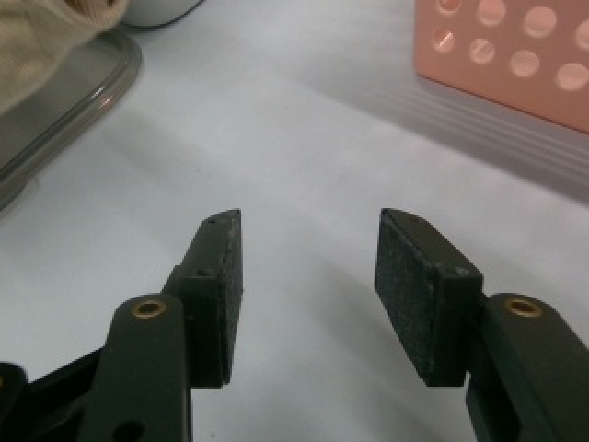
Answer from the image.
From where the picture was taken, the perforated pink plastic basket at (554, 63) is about 5.2 inches away.
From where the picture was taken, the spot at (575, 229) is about 5.1 inches away.
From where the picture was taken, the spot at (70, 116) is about 7.8 inches away.
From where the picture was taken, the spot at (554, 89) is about 5.4 inches away.
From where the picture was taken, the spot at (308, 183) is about 6.2 inches away.
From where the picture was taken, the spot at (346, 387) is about 4.6 inches away.
